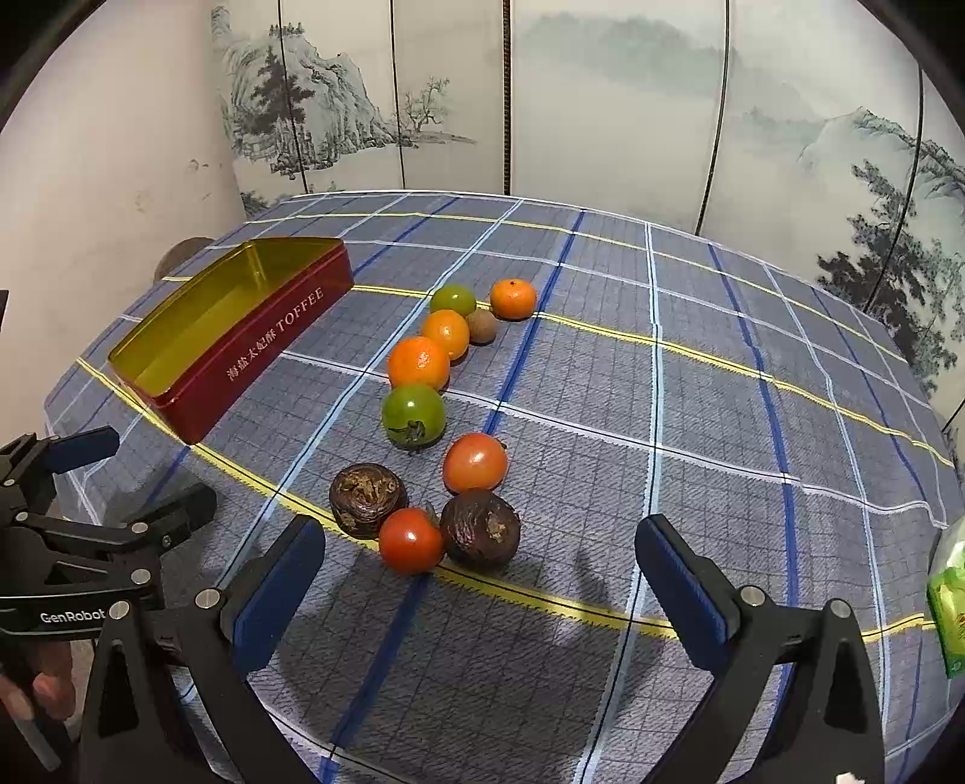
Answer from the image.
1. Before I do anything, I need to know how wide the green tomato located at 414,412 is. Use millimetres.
roughly 35 millimetres
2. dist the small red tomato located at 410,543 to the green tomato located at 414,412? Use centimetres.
roughly 7.3 centimetres
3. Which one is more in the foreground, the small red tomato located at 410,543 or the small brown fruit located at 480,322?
the small red tomato
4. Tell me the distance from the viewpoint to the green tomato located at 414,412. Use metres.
roughly 0.198 metres
